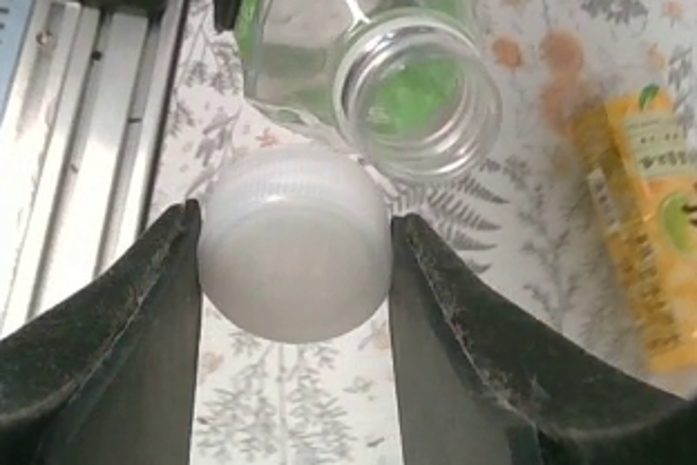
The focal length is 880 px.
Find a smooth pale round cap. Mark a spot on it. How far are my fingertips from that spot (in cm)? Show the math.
Where the fingertips would meet: at (297, 232), depth: about 14.9 cm
Smooth pale round cap: at (296, 251), depth: about 14.0 cm
Forward = object depth - fingertip depth = 14.0 - 14.9 = -0.9 cm
Right of the fingertips: about 0.0 cm
Down from the fingertips: about 0.2 cm
Straight-line distance = sqrt(forward^2 + right^2 + down^2) = sqrt((-0.9)^2 + 0.0^2 + 0.2^2) = 0.9 cm
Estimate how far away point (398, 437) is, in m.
0.47
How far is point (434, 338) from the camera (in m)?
0.10
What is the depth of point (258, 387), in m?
0.47
